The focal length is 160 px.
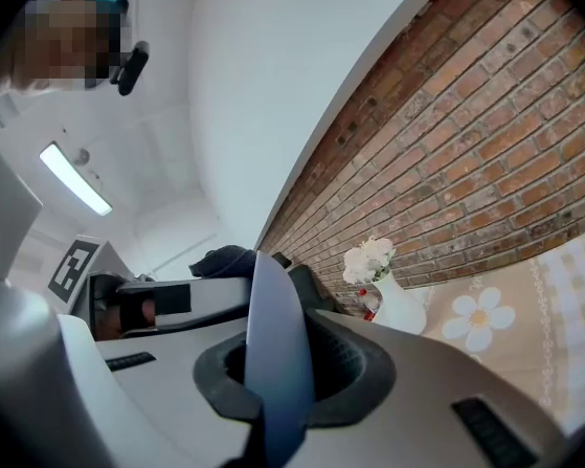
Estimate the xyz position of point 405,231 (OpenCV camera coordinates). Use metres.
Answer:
(0.472, -0.006, 0.575)

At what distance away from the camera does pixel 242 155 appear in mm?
984

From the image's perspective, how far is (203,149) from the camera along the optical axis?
1.590 meters

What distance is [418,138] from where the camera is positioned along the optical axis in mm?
377

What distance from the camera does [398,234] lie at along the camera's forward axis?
606 mm

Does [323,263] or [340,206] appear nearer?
[340,206]

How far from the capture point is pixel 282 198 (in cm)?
100.5

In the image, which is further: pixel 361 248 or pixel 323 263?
pixel 323 263

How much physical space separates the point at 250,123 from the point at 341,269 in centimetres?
106.8

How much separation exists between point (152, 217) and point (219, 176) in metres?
2.109

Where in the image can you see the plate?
(273, 337)

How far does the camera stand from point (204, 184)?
253.0cm

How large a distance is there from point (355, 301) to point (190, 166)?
298.1cm

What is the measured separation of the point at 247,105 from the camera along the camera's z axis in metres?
0.670

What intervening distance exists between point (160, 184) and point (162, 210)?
66.5 cm

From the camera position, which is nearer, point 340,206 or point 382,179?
point 382,179

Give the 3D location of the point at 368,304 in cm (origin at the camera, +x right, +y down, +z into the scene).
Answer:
(39.0, 36.3, 72.9)

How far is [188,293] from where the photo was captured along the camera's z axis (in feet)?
0.301
